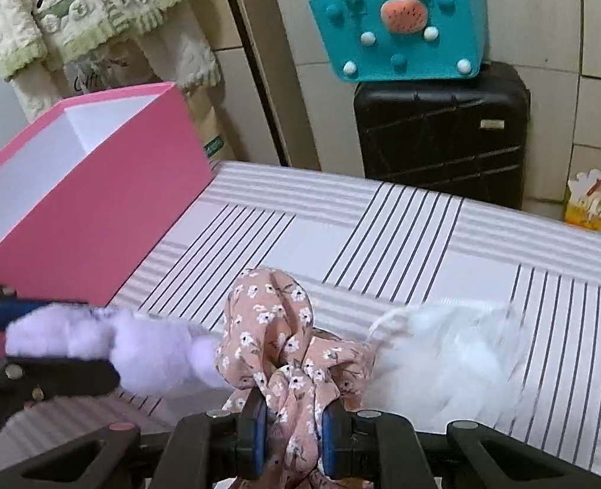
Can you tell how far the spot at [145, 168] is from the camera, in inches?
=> 13.7 inches.
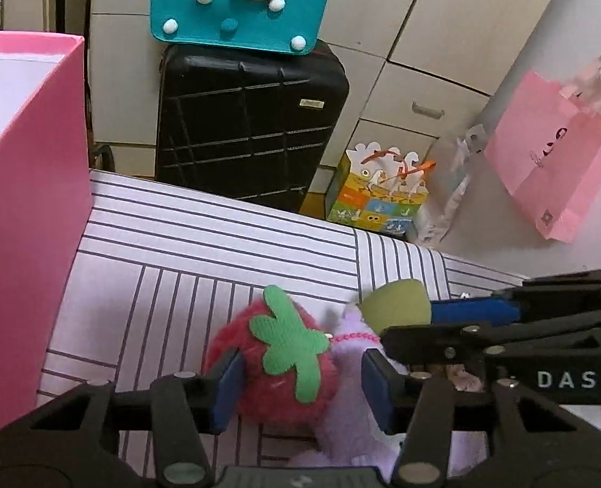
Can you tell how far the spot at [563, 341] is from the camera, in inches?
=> 4.3 inches.
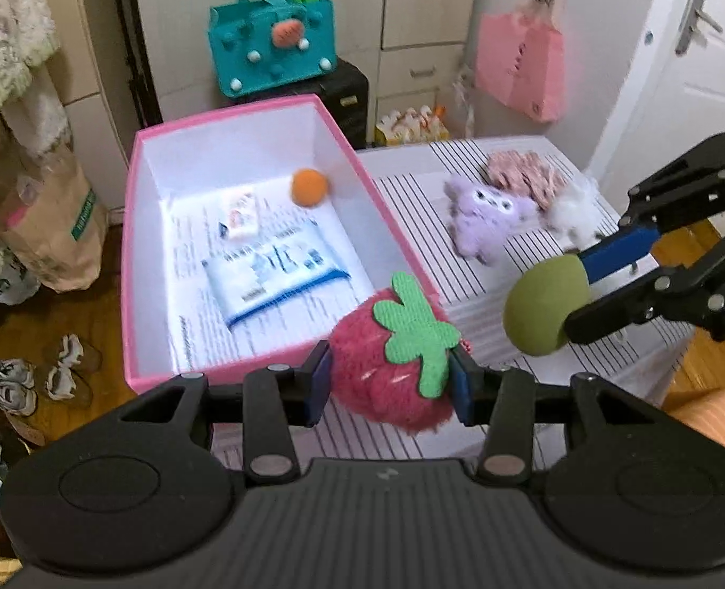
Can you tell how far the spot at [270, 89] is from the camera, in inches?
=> 33.5 inches.
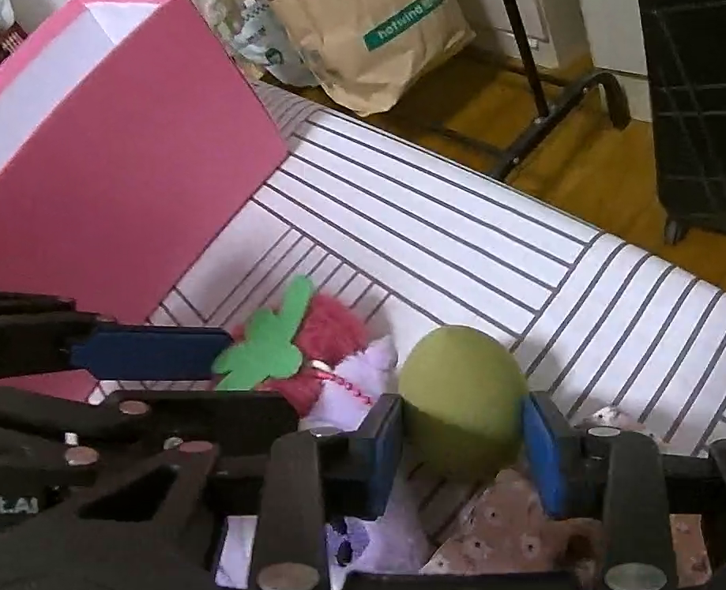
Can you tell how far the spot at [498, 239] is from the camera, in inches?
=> 8.6 inches.
